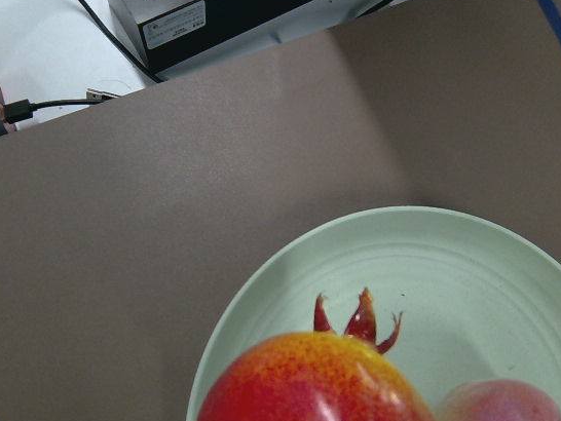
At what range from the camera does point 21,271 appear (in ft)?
0.814

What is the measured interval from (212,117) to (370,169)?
9.9cm

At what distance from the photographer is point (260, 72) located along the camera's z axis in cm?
29.2

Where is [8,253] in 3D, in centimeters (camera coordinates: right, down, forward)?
(-14.4, 2.3, 24.9)

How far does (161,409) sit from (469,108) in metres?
0.253

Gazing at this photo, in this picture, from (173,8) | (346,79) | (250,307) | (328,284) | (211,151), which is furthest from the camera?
(173,8)

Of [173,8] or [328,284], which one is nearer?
[328,284]

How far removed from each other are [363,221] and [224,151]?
90 mm

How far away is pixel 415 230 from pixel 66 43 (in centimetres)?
29.6

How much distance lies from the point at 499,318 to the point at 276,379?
18.1 cm

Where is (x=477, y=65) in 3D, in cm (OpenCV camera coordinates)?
(12.8, -9.5, 31.1)

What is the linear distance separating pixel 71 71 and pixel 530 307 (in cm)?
35.0

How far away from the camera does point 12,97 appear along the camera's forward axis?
13.77 inches

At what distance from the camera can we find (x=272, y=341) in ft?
0.467

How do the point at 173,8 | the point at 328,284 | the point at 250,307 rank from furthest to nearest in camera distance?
1. the point at 173,8
2. the point at 328,284
3. the point at 250,307

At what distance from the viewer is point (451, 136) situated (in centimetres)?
29.6

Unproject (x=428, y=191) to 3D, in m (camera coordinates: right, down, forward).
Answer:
(0.089, -0.011, 0.285)

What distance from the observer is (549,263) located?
0.253m

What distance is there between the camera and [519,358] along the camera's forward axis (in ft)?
0.850

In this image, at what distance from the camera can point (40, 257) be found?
251 mm

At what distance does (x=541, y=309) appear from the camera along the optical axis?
0.848 ft

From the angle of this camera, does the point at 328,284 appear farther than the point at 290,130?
No

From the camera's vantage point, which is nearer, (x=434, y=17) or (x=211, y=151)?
(x=211, y=151)
